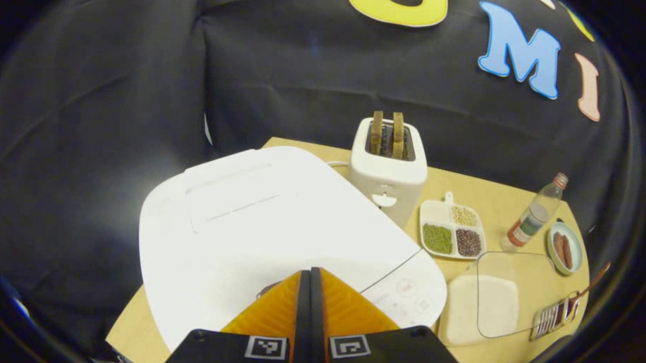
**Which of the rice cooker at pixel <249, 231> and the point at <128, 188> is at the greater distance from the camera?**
the point at <128, 188>

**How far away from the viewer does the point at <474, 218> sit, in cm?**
49.7 centimetres

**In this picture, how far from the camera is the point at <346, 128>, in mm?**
757 millimetres

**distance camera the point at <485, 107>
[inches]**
21.8 inches

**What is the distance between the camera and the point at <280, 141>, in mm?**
802 millimetres

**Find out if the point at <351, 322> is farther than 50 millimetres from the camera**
yes

